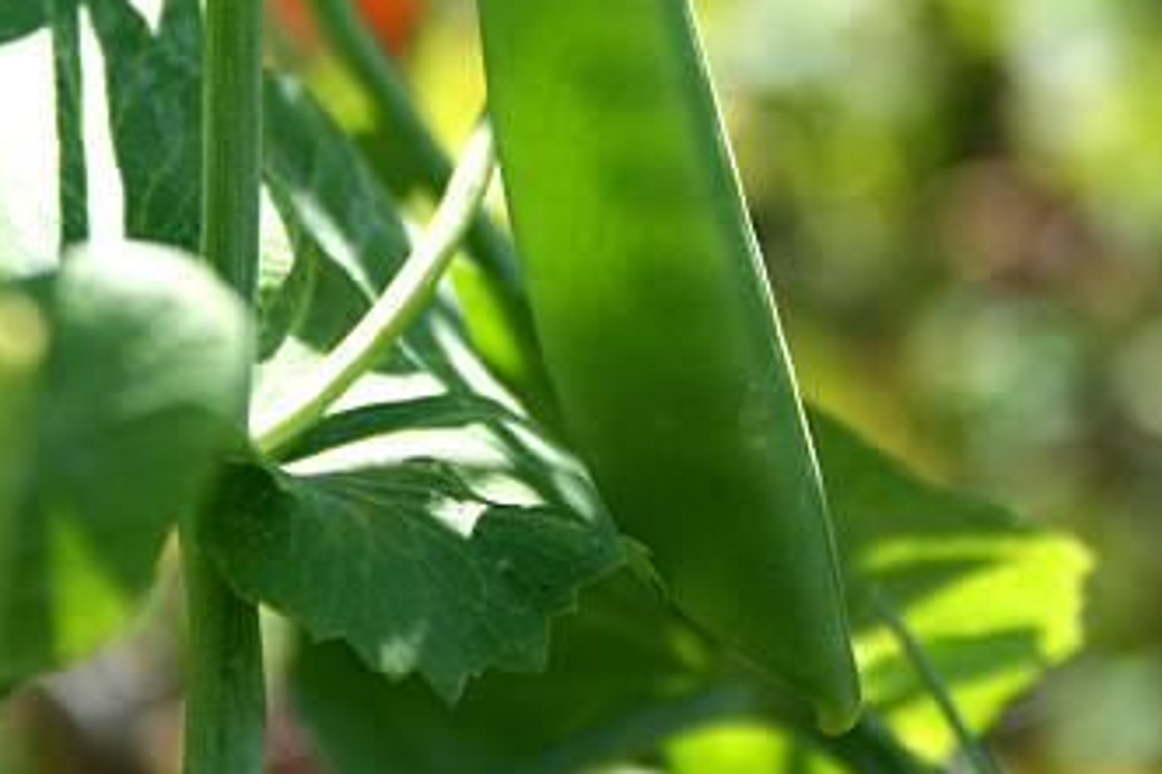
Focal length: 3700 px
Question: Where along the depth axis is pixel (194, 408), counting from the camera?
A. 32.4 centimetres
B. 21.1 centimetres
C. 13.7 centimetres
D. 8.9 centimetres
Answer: B.

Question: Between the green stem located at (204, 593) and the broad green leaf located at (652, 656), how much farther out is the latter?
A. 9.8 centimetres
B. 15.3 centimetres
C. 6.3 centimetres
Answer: A.

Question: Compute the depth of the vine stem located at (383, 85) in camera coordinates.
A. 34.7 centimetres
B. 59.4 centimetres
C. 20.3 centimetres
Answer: A.

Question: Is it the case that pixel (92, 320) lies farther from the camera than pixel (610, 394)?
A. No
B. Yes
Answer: A.

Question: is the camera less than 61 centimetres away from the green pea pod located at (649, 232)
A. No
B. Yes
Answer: B.

